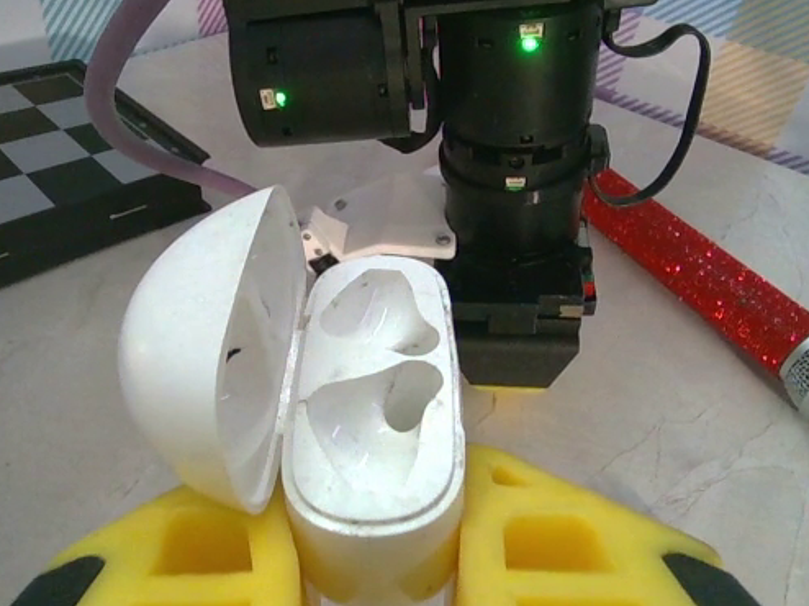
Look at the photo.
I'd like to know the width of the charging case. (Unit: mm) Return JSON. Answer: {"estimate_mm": 41}
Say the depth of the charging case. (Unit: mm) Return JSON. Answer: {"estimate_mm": 70}
